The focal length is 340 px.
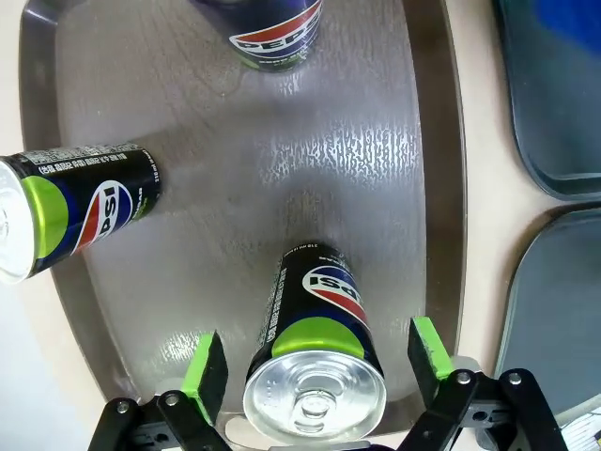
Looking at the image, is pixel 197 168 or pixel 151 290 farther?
pixel 151 290

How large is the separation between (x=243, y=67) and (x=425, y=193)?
13.7cm

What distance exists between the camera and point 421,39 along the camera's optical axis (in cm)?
17.7

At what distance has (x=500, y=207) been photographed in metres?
0.21

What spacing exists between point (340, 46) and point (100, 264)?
225mm

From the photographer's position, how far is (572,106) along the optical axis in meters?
0.18

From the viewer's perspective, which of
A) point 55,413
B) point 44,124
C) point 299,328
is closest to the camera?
point 299,328

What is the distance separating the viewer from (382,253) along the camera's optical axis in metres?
0.22

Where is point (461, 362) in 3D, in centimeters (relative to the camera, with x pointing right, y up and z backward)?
(5.4, -4.4, -9.9)

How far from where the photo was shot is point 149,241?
219 millimetres

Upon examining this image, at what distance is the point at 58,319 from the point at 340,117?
289 millimetres

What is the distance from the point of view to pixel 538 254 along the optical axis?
0.22m

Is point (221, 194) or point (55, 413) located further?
point (55, 413)

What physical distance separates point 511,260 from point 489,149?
0.09 metres

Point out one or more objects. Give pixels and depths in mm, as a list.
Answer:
- slim dark aluminium Pepsi can [318,310]: 126 mm
- long brown plastic tray [282,178]: 205 mm

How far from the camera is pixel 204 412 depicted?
3.73 inches

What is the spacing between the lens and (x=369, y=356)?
108 mm

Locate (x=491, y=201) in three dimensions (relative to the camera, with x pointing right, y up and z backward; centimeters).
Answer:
(13.1, 2.0, -20.8)
